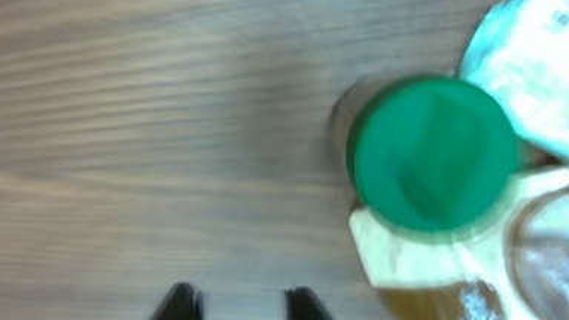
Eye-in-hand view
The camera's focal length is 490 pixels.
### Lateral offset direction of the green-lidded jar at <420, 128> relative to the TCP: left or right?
right

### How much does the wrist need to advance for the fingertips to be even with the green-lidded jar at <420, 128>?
11.1 centimeters

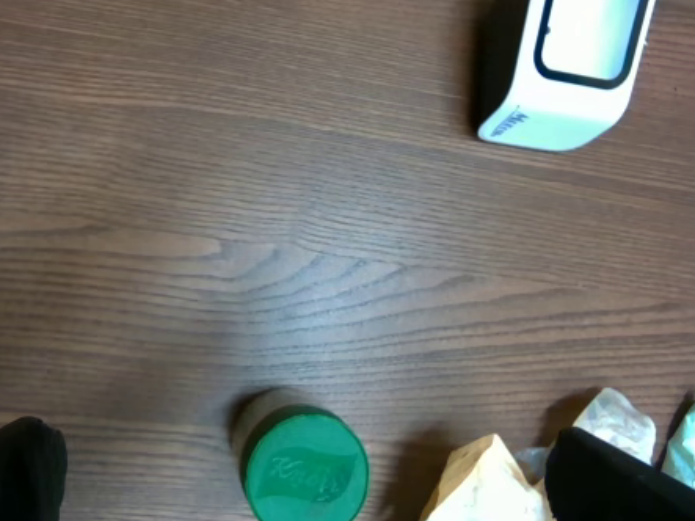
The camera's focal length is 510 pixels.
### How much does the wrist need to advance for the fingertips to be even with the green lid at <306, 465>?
11.8 centimeters

